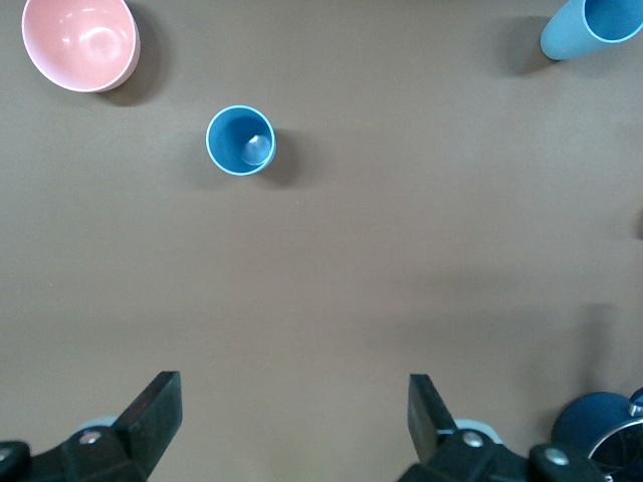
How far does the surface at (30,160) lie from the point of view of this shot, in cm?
54 centimetres

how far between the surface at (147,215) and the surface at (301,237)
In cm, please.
23 centimetres

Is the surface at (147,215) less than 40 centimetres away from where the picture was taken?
nope

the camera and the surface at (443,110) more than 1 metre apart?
nope

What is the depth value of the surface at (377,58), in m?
0.53 metres

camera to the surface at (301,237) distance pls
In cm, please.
57 centimetres

